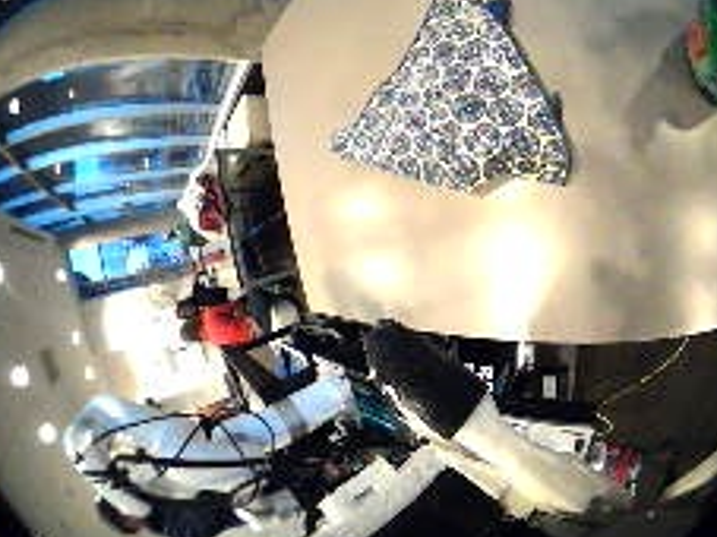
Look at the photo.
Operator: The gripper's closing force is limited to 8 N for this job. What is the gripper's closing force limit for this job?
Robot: The closing force limit is 8 N.
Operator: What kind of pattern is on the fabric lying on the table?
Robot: Dark rounded shapes outlined in white
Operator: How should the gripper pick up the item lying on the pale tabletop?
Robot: Pinch a raised fold or an edge gently and lift it slowly so it doesn't snag.
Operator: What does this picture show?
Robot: A wide, tilted view of a busy indoor room shows a pale tabletop with a piece of fabric on it, robotic equipment and cables below, and someone in red in the background.
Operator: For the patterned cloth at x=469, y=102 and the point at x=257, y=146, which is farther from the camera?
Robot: The point at x=257, y=146
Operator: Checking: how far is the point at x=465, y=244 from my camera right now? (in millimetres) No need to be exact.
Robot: ~317 mm
